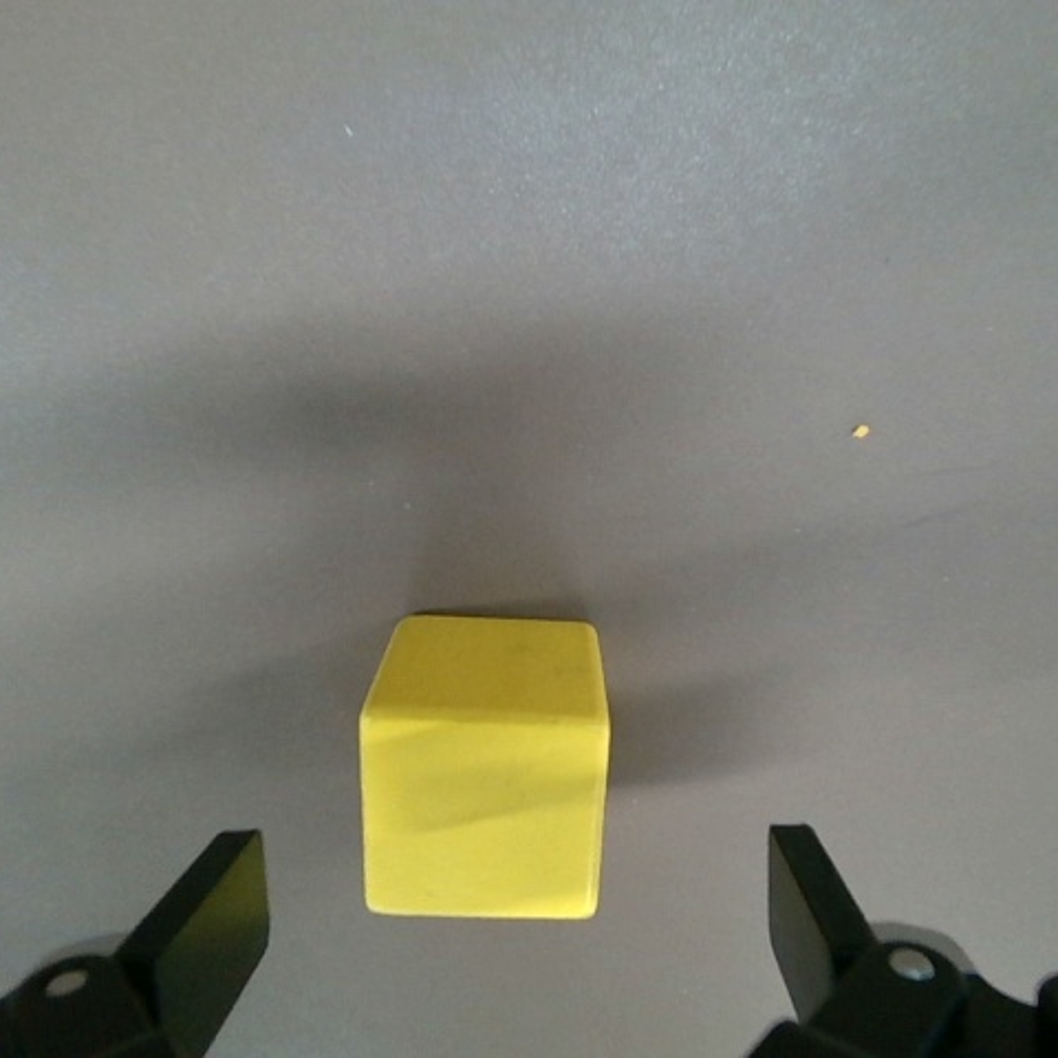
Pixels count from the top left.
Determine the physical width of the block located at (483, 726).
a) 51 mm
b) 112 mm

a

